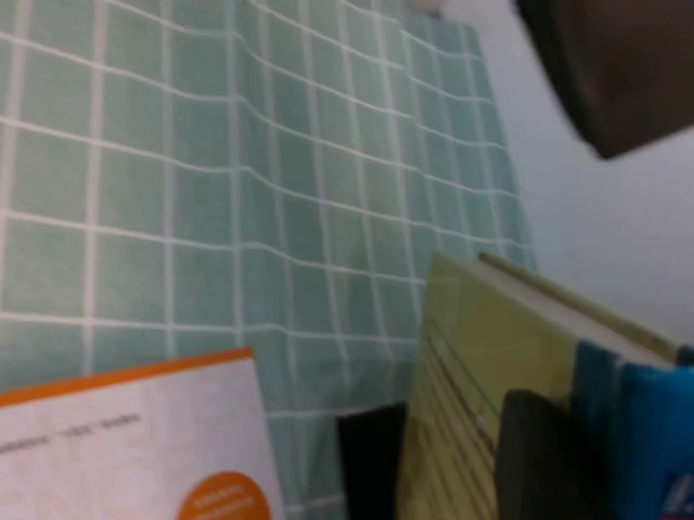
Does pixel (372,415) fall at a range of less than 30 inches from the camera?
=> yes
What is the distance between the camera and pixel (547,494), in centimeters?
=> Maybe 8.3 centimeters.
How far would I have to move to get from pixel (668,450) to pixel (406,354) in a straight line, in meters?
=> About 0.323 meters, straight-line.
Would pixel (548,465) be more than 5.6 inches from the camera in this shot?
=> no
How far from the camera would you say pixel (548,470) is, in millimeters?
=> Somewhere near 88 millimeters.
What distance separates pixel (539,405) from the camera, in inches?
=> I'd estimate 4.3 inches.
